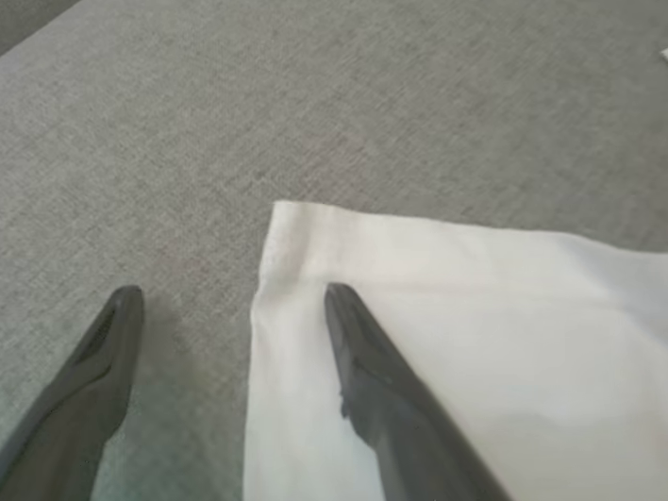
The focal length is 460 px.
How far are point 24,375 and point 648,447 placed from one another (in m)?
0.130

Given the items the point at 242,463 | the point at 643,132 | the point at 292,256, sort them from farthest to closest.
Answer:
1. the point at 643,132
2. the point at 292,256
3. the point at 242,463

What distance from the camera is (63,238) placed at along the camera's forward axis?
109 millimetres

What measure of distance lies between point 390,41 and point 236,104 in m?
0.054

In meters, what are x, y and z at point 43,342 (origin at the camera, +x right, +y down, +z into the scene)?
(-0.068, 0.022, 0.097)

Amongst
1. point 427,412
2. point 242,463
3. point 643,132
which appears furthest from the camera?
point 643,132

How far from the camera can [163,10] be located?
0.501 ft

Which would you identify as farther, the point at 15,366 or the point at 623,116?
the point at 623,116

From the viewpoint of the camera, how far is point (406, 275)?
0.117 meters

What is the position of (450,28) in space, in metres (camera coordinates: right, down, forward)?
(0.036, -0.071, 0.159)

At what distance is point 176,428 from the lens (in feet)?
0.311

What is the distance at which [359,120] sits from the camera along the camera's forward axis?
0.137 meters

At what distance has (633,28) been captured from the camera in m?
0.172

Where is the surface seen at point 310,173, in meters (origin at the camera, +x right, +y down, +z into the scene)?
(-0.007, -0.021, 0.127)

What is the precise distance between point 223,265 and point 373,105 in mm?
66

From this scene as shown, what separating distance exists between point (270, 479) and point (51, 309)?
65 millimetres

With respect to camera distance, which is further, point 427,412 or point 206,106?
point 206,106

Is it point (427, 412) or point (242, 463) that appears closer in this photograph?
point (427, 412)

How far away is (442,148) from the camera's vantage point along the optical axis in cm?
13.7

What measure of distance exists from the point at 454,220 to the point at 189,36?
0.333ft

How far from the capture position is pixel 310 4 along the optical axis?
0.158 m

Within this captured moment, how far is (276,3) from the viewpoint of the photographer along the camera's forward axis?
0.157 metres

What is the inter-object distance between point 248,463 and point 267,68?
0.112 metres
